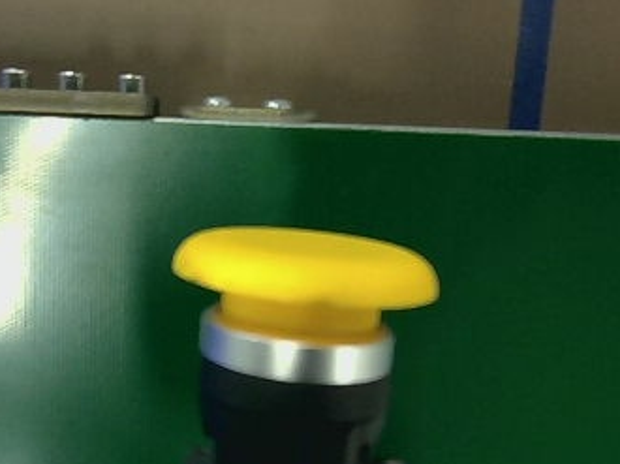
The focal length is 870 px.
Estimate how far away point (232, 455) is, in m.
0.126
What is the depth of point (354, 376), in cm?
12.1
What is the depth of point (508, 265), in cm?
21.3
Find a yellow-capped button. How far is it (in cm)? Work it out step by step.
Location: (299, 284)
Edges: (174, 270), (435, 298)
Apparent size = √((435 - 174)² + (298 - 270)²) = 262 px
True size ≈ 4.0 cm
Depth = focal length · true size / apparent size = 870 · 4.0 / 262 = 13.3 cm
